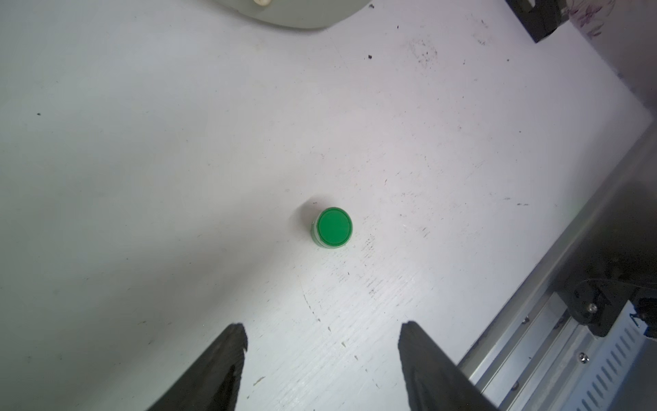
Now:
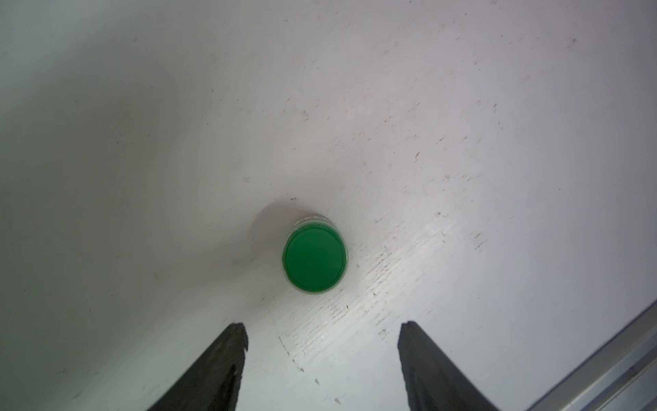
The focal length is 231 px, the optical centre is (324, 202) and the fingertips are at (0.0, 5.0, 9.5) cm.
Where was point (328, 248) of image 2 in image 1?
[341, 220]
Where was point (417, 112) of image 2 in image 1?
[384, 157]
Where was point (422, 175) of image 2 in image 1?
[389, 192]
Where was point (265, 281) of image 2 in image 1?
[296, 254]
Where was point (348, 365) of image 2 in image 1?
[350, 316]
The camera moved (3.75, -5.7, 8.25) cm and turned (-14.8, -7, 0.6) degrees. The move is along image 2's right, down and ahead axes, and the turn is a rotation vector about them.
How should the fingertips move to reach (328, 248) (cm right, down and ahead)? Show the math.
In image 1: (341, 220)
Lens distortion: small
With the camera's turn undone = (341, 220) rotated by (14.8, 7, -0.6) degrees = (370, 159)
Parallax in y = 159 - 248 = -89 px
Pixels from centre = 159 - 202 = -43 px
Depth = (focal length · move down - pixels from centre · move ahead) / parallax = (231 · (-5.7) - (-43) · 8.25) / (-89) = (-1316.7 - (-354.75)) / (-89) = -961.95 / (-89) = 10.8 cm
Right of the camera ≈ 0.2 cm
Down from the camera ≈ 2.0 cm
Offset = (right, down, depth) - fingertips = (0.2, 2.0, 10.8) - (0.0, 5.0, 9.5) = (0.2, -3.0, 1.3) cm
Between the fingers? no
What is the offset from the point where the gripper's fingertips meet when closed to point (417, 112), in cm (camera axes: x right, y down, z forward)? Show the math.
In image 1: (384, 157)
Lens distortion: small
With the camera's turn undone = (384, 157) rotated by (14.8, 7, -0.6) degrees = (422, 86)
Parallax in y = 86 - 112 = -26 px
Pixels from centre = 86 - 202 = -116 px
Depth = (focal length · move down - pixels from centre · move ahead) / parallax = (231 · (-5.7) - (-116) · 8.25) / (-26) = (-1316.7 - (-957)) / (-26) = -359.7 / (-26) = 13.8 cm
Right of the camera ≈ 5.6 cm
Down from the camera ≈ -5.0 cm
Offset = (right, down, depth) - fingertips = (5.6, -5.0, 13.8) - (0.0, 5.0, 9.5) = (5.6, -10.0, 4.3) cm
Between the fingers? no
